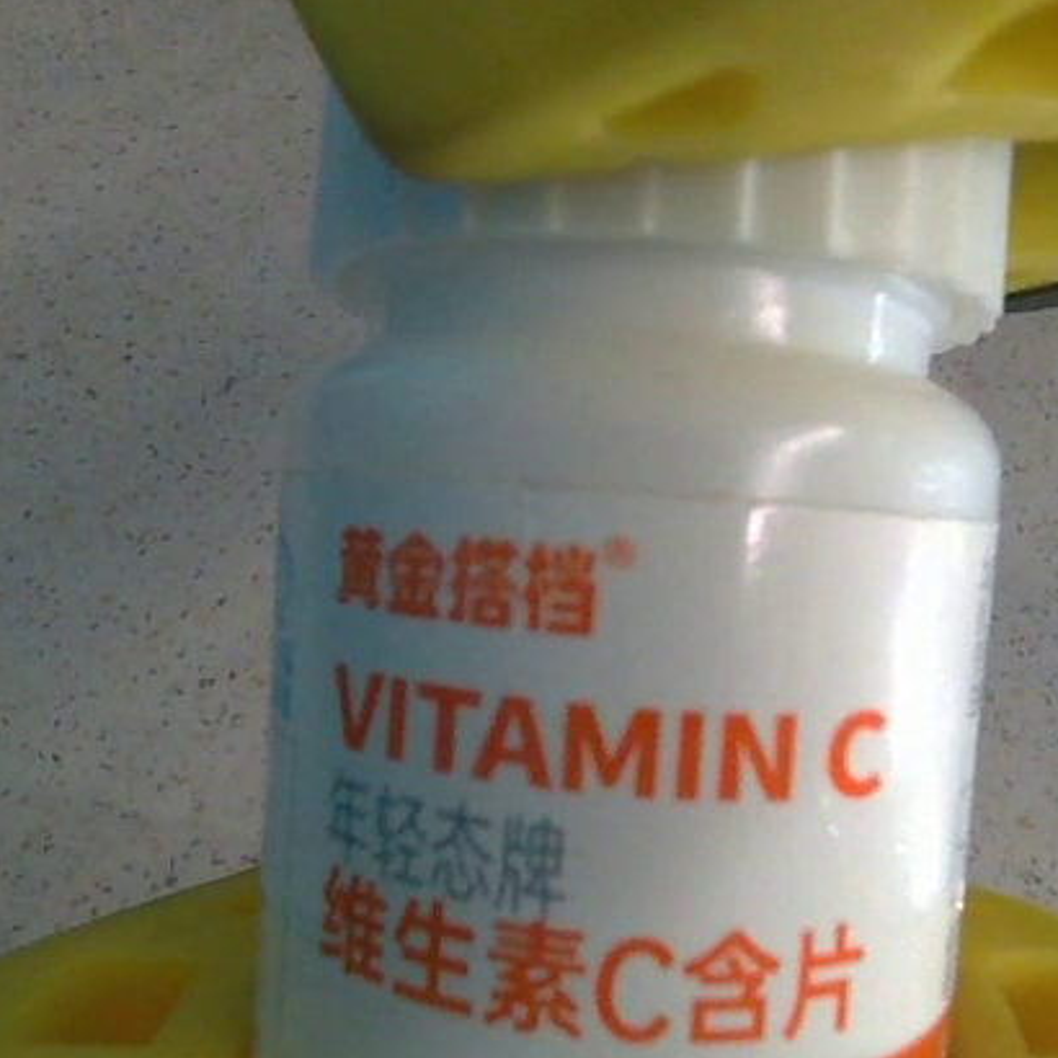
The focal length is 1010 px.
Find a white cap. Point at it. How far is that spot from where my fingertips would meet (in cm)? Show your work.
Where the fingertips would meet: at (583, 912), depth ≈ 9.3 cm
White cap: at (912, 210), depth ≈ 5.5 cm
Ahead = object depth - fingertip depth = 5.5 - 9.3 = -3.8 cm
Right of the fingertips ≈ 1.7 cm
Down from the fingertips ≈ -5.2 cm
Total distance = √(ahead² + right² + down²) = √((-3.8)² + 1.7² + (-5.2)²) = 6.7 cm
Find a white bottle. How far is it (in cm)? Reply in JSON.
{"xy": [636, 556], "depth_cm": 5.0}
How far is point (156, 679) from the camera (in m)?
0.298
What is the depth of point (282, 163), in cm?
44.0
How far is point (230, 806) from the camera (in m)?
0.281
